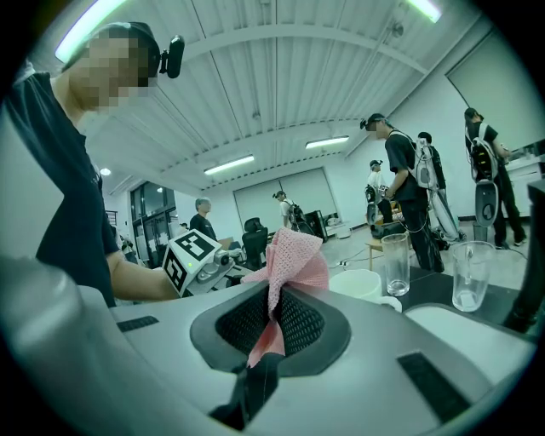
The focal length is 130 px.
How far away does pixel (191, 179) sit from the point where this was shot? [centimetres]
331.4 cm
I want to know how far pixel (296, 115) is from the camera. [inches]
83.7 in
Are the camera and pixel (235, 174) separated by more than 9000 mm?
no
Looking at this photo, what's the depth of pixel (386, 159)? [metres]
2.725 m
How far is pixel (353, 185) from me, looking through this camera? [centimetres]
420.4 cm
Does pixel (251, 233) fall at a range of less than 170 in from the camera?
yes
